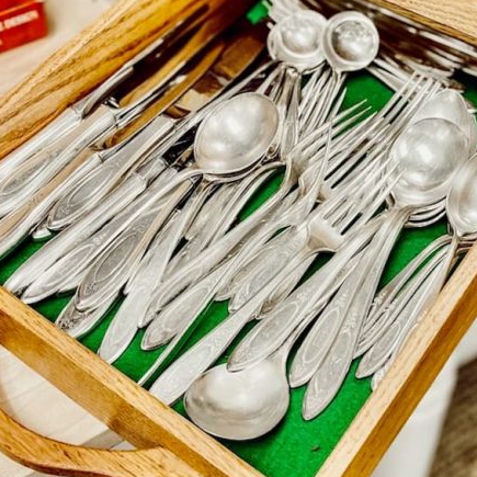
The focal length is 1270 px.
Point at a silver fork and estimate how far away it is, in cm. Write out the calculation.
Location: (231, 326)
Edges: (155, 396), (386, 189)
Size in the image = sqrt((386 - 155)^2 + (396 - 189)^2) = 310 px
Real size ≈ 15.4 cm
Depth = focal length * real size / size in the image = 1270 * 15.4 / 310 = 63.1 cm
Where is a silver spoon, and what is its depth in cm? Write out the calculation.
Location: (355, 294)
Edges: (304, 418), (447, 122)
Size in the image = sqrt((447 - 304)^2 + (418 - 122)^2) = 329 px
Real size ≈ 17.0 cm
Depth = focal length * real size / size in the image = 1270 * 17.0 / 329 = 65.6 cm
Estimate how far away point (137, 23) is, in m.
0.726
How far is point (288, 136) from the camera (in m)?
0.715
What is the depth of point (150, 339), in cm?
62.3
